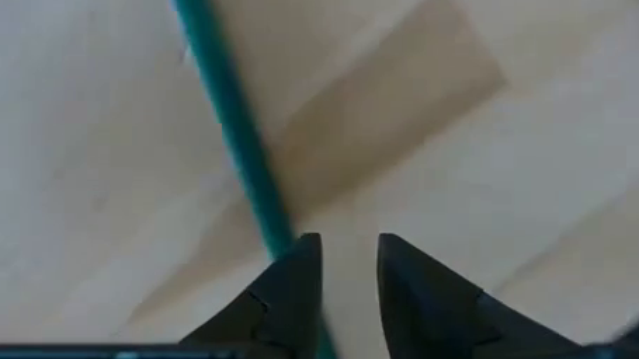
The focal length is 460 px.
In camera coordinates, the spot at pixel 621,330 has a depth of 0.162 m.
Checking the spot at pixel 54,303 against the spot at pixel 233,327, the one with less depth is the spot at pixel 233,327.
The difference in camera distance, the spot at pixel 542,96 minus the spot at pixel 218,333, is 0.062 m.
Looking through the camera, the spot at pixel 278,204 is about 0.123 m away.
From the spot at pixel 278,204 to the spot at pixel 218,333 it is 0.064 m.
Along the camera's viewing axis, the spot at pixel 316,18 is 0.106 m out.
